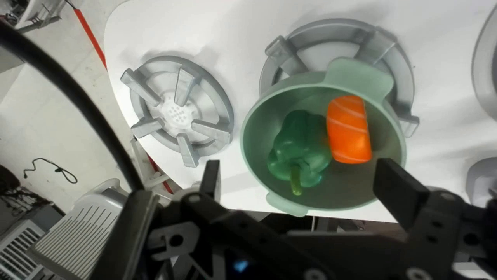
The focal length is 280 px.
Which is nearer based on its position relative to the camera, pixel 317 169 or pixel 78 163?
pixel 317 169

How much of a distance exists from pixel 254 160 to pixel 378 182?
4.33 inches

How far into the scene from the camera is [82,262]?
1247 mm

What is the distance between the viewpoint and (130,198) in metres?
0.111

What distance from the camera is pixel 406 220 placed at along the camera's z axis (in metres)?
0.131

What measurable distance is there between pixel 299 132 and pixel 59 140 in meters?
2.475

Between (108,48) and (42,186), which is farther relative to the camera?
(42,186)

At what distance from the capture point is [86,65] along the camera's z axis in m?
1.588

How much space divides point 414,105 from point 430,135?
34 millimetres

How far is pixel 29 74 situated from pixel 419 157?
2.286 metres

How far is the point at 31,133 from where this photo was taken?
2.294 meters

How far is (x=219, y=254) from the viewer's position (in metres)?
0.095

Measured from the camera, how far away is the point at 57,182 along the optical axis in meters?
2.660

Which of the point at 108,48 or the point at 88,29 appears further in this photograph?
the point at 88,29

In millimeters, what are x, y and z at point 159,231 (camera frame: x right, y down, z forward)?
(-33, 34, 108)

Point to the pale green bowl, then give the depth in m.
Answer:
(259, 130), 0.242 m

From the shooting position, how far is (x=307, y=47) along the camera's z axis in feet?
0.771

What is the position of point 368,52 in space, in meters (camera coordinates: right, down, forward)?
(0.089, -0.065, 0.211)

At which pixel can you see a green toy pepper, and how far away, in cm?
[297,149], 20.6 cm
